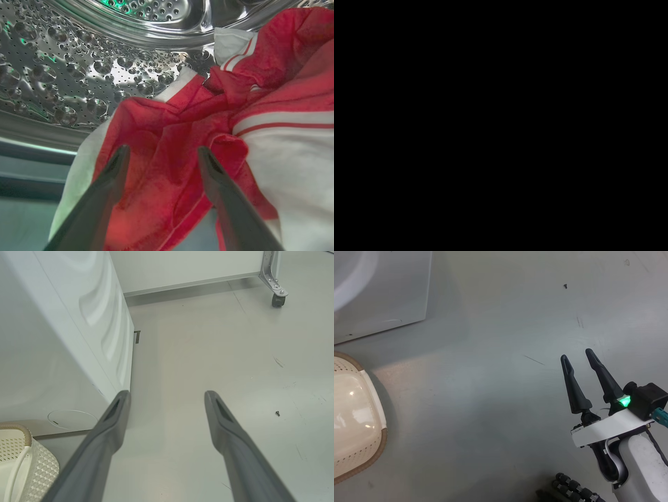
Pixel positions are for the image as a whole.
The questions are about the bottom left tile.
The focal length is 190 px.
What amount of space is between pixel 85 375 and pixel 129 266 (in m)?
0.66

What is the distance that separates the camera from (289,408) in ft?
1.62

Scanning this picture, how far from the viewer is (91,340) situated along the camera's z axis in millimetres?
369

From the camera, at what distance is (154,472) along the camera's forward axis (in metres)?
0.42

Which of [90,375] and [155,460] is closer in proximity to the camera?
[90,375]

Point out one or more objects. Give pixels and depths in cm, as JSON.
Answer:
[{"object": "machine", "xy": [28, 340], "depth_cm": 26.4}, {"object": "caster", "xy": [277, 300], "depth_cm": 76.8}]

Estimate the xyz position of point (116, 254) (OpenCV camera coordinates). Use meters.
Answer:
(-0.206, -0.489, 0.770)

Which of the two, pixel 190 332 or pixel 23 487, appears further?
pixel 190 332

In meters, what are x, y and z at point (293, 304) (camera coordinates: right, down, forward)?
(0.508, -0.288, 0.793)

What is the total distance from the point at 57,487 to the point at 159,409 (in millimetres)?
491

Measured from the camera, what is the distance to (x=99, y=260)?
0.51 meters

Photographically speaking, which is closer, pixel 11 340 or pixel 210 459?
pixel 11 340

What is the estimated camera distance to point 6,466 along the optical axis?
1.513ft

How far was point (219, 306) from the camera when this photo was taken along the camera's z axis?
858mm

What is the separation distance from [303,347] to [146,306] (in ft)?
2.27

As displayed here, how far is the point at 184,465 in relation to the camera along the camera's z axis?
1.397 feet

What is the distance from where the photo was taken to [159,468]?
0.43m

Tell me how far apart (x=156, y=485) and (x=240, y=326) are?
0.63m
